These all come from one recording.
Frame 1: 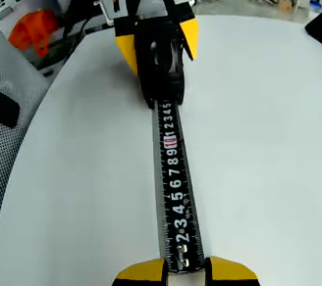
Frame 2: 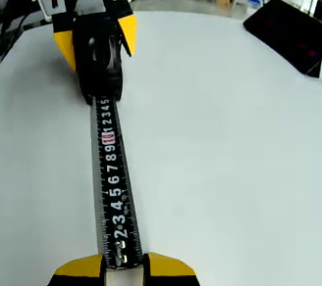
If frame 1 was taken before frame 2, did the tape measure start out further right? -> Yes
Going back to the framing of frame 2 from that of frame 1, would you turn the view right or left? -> Right
